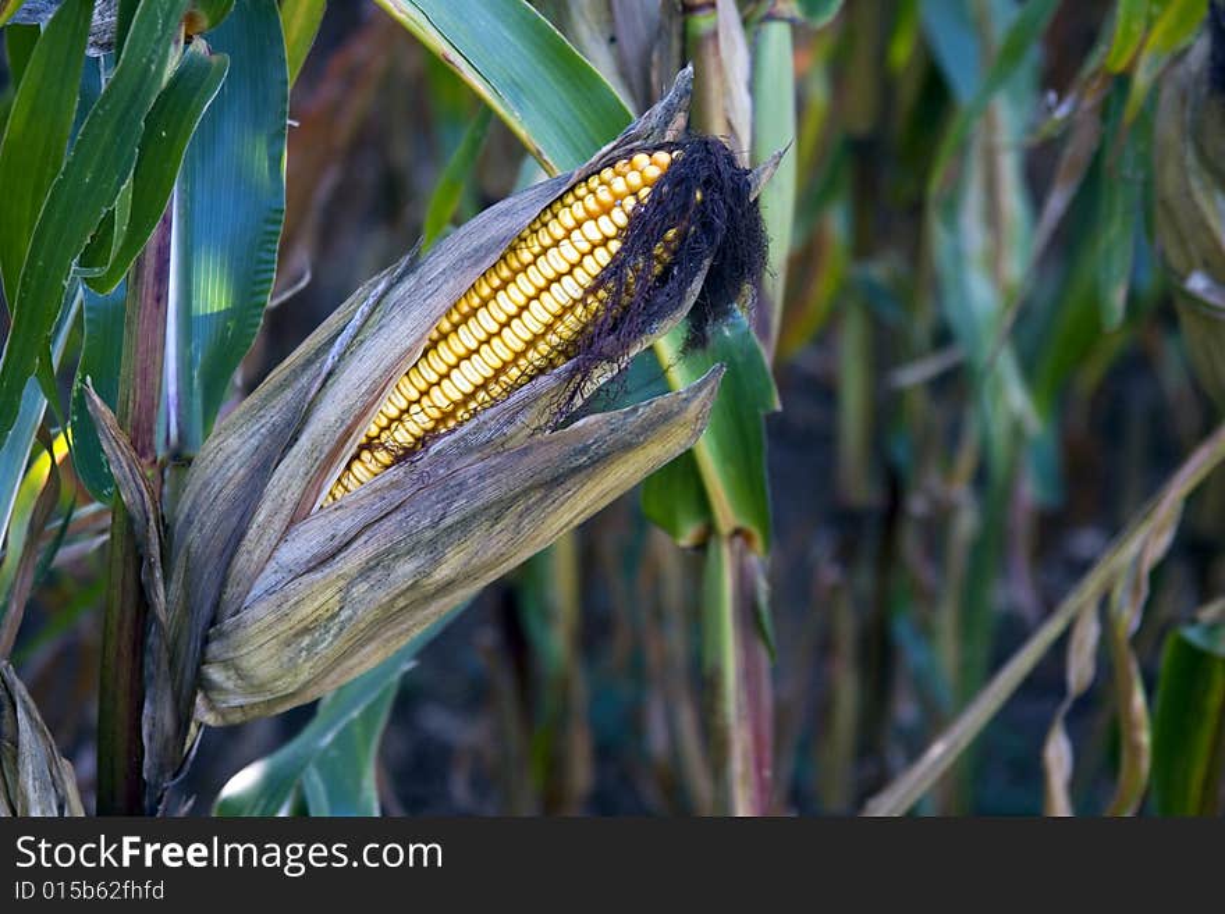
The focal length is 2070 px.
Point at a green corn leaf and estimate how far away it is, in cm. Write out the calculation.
Position in the image: (163, 155)
Edges: (105, 291), (205, 52)
Span in pixels = √((205 - 105)² + (291 - 52)²) = 259 px
Physical span ≈ 8.2 cm
Distance from the camera = focal length × physical span / span in pixels = 2070 × 8.2 / 259 = 65.5 cm
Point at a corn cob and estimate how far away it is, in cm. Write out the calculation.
Position in the image: (512, 317)
Edges: (332, 501), (668, 153)
Span in pixels = √((668 - 332)² + (501 - 153)²) = 484 px
Physical span ≈ 14.8 cm
Distance from the camera = focal length × physical span / span in pixels = 2070 × 14.8 / 484 = 63.3 cm
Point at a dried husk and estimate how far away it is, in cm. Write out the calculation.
Position in the image: (396, 526)
Edges: (145, 710), (763, 175)
Span in pixels = √((763 - 145)² + (710 - 175)²) = 817 px
Physical span ≈ 25.8 cm
Distance from the camera = focal length × physical span / span in pixels = 2070 × 25.8 / 817 = 65.4 cm
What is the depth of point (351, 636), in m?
0.66
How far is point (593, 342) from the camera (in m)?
0.63
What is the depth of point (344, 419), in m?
0.65
